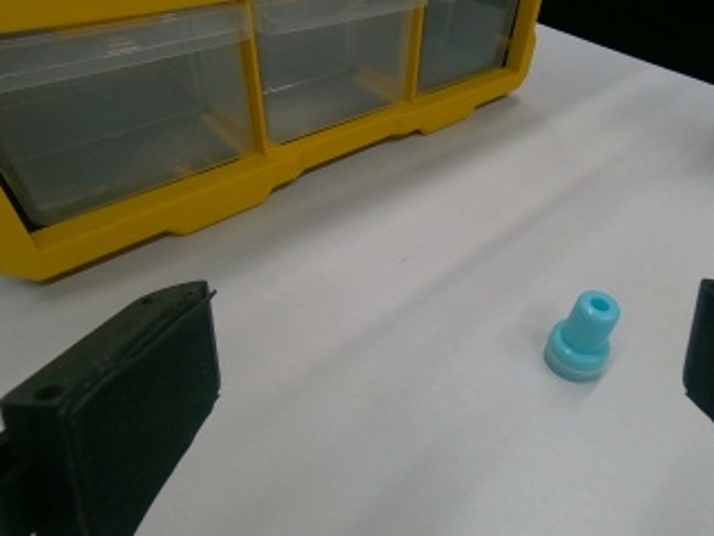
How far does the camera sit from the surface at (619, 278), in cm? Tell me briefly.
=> 25.4 cm from the camera.
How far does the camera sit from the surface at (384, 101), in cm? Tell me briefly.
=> 33.3 cm from the camera.
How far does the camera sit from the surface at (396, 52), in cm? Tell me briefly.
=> 31.4 cm from the camera.
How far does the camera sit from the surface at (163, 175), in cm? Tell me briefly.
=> 25.8 cm from the camera.
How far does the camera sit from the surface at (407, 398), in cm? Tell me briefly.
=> 19.9 cm from the camera.
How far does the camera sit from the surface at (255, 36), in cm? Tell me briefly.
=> 24.1 cm from the camera.
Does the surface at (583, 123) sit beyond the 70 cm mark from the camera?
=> No.
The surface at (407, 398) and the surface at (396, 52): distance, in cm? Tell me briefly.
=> My estimate is 22.6 cm.
